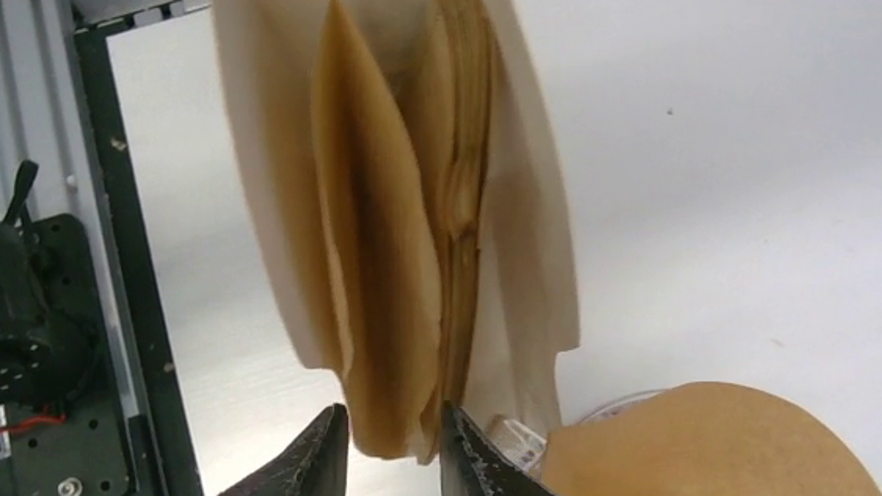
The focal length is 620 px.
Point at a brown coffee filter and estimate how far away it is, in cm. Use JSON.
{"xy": [703, 463], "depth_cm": 16.6}
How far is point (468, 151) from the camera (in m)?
0.140
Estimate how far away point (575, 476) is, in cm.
16.3
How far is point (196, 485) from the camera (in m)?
0.390
